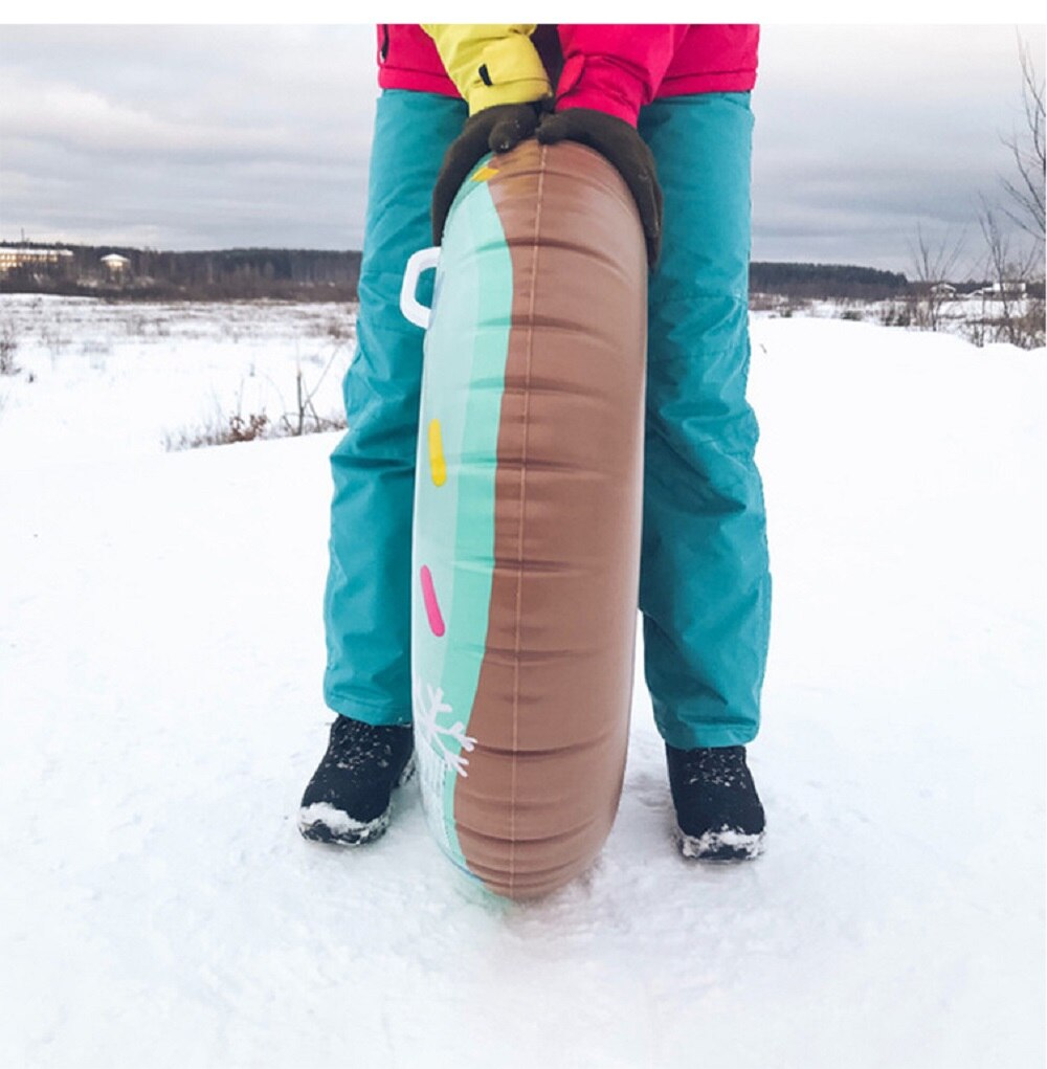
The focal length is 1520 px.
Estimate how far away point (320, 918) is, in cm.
184.3
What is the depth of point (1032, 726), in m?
2.31
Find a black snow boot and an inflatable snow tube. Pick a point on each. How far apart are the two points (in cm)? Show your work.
Black snow boot: pixel (356, 782), depth ≈ 201.3 cm
Inflatable snow tube: pixel (530, 515), depth ≈ 163.6 cm
Offset across the image ≈ 41.7 cm
Depth offset = 201.3 − 163.6 = 37.7 cm
Total distance = √(offset across the image² + depth offset²) = √(41.7² + 37.7²) = 56.2 cm
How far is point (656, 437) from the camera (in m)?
2.00
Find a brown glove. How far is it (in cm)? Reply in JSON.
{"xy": [617, 155], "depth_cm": 173.7}
